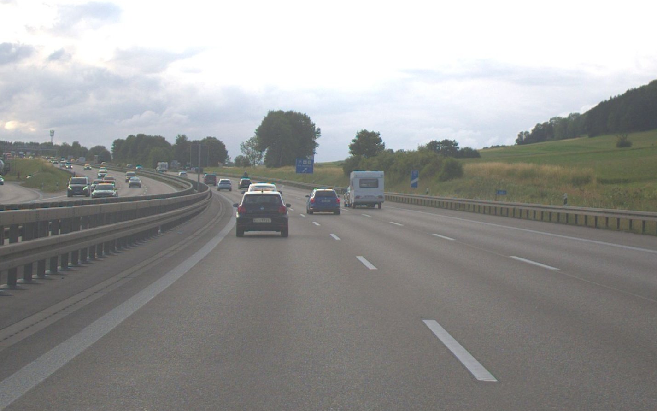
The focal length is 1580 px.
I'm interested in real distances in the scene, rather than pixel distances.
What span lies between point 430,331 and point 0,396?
705cm

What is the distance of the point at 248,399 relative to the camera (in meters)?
12.0

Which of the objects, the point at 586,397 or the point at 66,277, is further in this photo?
the point at 66,277

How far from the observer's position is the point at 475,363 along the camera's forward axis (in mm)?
14540

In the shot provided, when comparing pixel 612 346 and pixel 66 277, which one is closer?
pixel 612 346

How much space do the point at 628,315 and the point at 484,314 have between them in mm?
1874

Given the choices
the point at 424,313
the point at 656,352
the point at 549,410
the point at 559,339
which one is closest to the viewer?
the point at 549,410

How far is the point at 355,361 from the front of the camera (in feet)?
48.5

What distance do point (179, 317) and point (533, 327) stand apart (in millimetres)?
4430

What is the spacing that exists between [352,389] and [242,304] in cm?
965

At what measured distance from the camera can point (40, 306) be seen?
20.8 meters

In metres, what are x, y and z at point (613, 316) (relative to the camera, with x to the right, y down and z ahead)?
(3.67, 1.42, 20.32)

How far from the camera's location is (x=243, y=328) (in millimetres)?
18328

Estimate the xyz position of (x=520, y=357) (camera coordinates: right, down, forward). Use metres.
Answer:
(1.84, 1.45, 15.16)

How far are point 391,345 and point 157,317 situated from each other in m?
4.37

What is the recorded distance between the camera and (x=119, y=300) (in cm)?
2270

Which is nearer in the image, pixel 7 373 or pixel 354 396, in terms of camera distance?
pixel 354 396

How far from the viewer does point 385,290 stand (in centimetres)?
2549

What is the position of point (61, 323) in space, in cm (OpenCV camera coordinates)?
(-316, 138, 1864)

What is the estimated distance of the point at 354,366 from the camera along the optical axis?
46.7ft

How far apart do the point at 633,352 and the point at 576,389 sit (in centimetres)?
319

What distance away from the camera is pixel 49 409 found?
11.3 meters

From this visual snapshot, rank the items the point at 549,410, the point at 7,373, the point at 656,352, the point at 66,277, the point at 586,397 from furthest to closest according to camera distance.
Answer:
the point at 66,277 > the point at 656,352 > the point at 7,373 > the point at 586,397 > the point at 549,410
